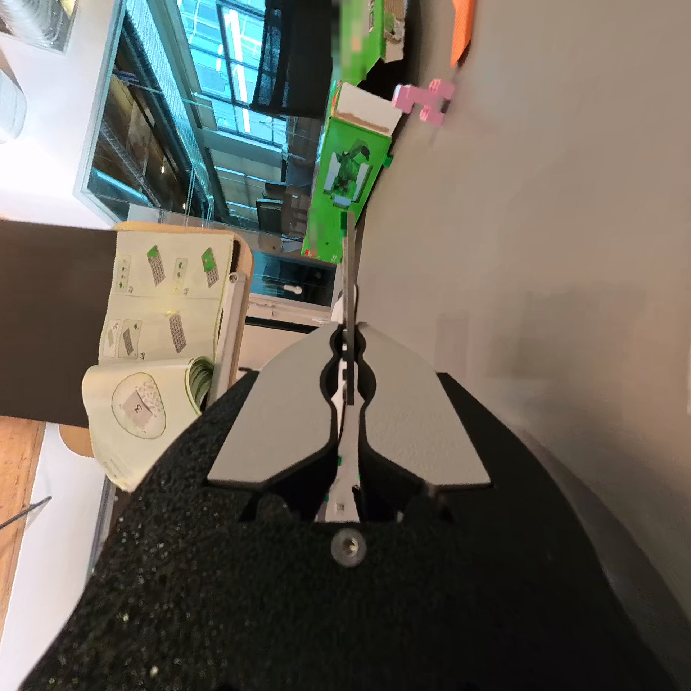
| pixel (654, 305) depth estimate (metres) | 0.08 |
| pixel (112, 0) ↔ pixel (654, 305) distance (metres) | 4.04 |
| lens-to-pixel (172, 136) distance (metres) | 4.38 |
| 3D distance between pixel (339, 411) and pixel (172, 136) (metres) | 5.77 |
| camera range to pixel (339, 411) (metres) | 0.38 |
| camera proximity pixel (84, 32) vs pixel (16, 560) | pixel (84, 32) |
| lens-to-pixel (611, 62) distance (metres) | 0.10 |
| sensor-to-pixel (112, 0) distance (metres) | 2.31 |
